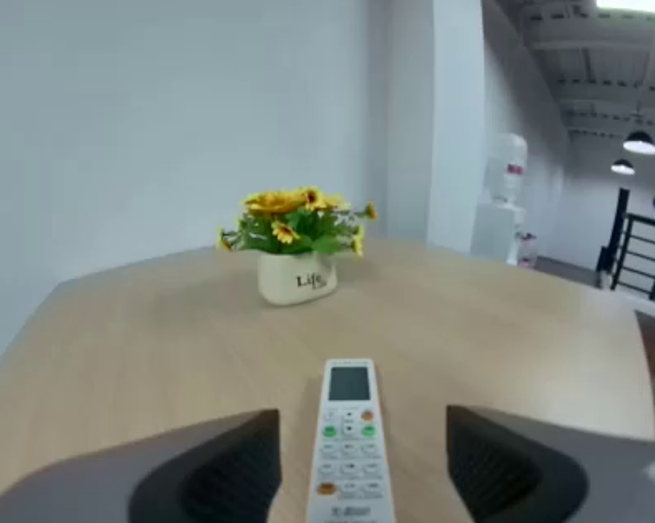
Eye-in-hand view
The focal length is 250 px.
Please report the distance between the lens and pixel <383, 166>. Close to 1.122 m.
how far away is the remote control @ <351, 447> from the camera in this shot I'd estimate 0.122 m.
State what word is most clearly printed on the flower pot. The word "Life" is printed on it in dark letters.
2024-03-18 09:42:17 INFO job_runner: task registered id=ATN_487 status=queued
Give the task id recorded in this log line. The task id is ATN_487.
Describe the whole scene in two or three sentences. A light wooden table holds a white remote control and a small white pot of yellow artificial-looking flowers, with two dark gripper fingers reaching in from the bottom. Behind the table are pale walls, a water dispenser and a dark railing. Dome-shaped lamps hang from a high ceiling on the right.
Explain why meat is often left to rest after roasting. Resting helps the meat keep more of its juices when it is sliced.
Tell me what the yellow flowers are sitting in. In a small white pot
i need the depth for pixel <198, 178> Maybe 0.713 m.
